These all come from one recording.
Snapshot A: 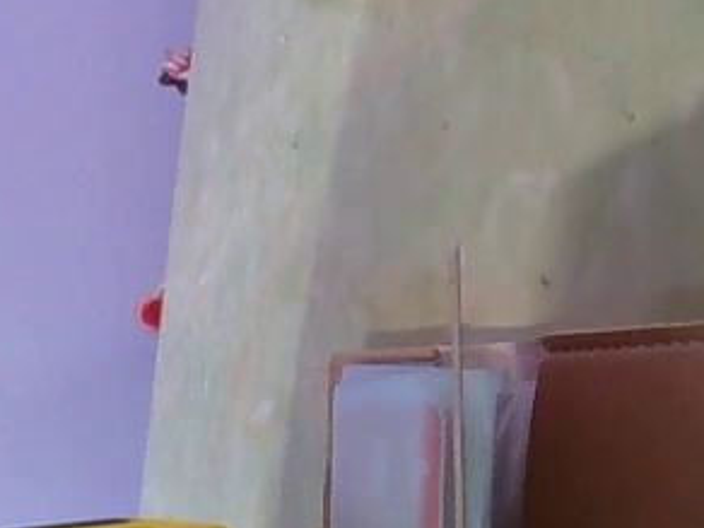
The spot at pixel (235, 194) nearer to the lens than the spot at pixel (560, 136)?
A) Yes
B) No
B

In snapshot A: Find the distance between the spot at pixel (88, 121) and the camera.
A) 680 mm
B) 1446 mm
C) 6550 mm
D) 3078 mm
A

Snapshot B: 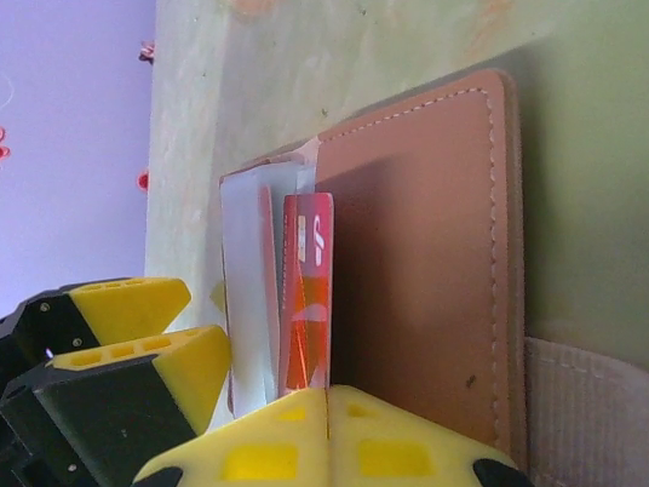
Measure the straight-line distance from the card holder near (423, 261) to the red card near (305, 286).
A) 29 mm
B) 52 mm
A

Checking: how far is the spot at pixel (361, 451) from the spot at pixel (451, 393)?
21 mm

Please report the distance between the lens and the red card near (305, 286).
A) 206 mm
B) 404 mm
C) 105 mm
C

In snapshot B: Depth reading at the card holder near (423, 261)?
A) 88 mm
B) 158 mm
A

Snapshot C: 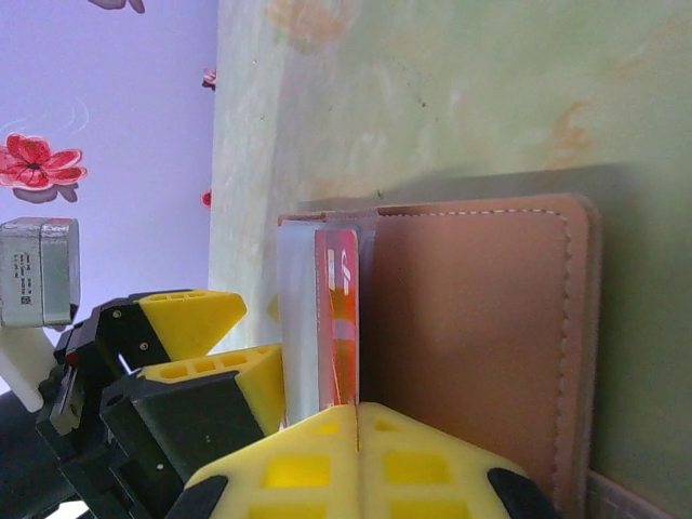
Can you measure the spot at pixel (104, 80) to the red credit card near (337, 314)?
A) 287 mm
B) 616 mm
B

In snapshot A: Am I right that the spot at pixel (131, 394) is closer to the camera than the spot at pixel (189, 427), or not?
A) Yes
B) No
B

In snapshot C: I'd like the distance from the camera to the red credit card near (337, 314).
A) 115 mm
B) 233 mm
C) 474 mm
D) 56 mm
A

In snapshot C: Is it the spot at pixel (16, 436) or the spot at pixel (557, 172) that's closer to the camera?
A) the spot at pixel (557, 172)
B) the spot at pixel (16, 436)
A

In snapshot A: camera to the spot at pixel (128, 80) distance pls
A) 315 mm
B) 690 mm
B

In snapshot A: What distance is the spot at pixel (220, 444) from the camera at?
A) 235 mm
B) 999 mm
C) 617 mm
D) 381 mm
D

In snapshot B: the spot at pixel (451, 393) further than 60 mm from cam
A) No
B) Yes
B

